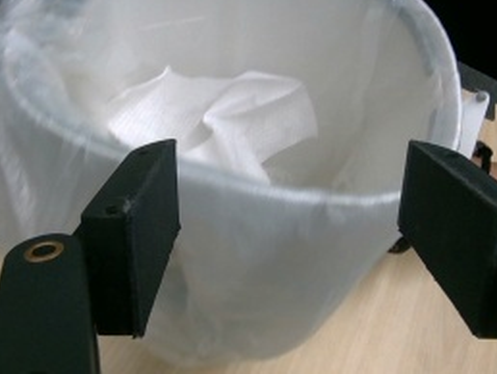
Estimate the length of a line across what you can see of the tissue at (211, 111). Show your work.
Physical size ≈ 13.6 cm
Edges: (128, 88), (306, 138)
Size in pixels = √((306 − 128)² + (138 − 88)²) = 185 px
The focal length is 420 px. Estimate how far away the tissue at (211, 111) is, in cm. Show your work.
Depth = focal length × physical size ÷ size in pixels = 420 × 13.6 ÷ 185 = 30.9 cm
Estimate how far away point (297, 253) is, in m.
0.160
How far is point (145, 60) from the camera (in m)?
0.283
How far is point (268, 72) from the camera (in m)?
0.303
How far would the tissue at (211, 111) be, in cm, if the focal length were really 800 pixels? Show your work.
Depth = focal length × physical size ÷ size in pixels = 800 × 13.6 ÷ 185 = 58.8 cm
